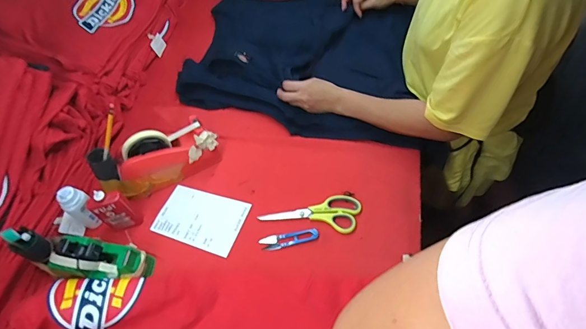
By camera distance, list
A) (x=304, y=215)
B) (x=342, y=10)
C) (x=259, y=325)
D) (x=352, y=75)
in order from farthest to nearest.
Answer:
(x=342, y=10) > (x=352, y=75) > (x=304, y=215) > (x=259, y=325)

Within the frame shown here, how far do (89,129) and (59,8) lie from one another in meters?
0.393

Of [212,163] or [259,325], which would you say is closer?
[259,325]

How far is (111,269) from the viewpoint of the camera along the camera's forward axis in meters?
0.600

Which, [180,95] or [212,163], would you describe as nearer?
[212,163]

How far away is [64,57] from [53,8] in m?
0.181

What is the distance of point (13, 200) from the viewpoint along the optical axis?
24.92 inches

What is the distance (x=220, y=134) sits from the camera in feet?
2.628

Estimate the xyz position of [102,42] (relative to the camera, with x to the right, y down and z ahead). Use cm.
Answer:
(-45.9, -29.5, 86.1)

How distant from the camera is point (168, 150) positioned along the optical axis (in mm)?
701

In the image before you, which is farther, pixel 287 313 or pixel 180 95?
pixel 180 95

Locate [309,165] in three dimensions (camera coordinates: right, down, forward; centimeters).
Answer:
(3.4, 0.3, 72.7)

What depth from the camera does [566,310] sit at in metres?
0.136

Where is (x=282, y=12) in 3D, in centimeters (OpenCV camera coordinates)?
(-3.1, -43.8, 102.4)

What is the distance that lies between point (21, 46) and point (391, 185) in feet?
2.898

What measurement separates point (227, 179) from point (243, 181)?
3.6cm

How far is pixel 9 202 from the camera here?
2.059ft

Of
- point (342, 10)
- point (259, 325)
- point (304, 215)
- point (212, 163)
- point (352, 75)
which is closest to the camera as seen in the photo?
point (259, 325)

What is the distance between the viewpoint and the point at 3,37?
79.7 cm

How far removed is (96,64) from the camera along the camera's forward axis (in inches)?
32.13

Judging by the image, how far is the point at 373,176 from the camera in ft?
2.266

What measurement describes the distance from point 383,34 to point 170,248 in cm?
70.2

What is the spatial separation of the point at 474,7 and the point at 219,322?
2.010ft
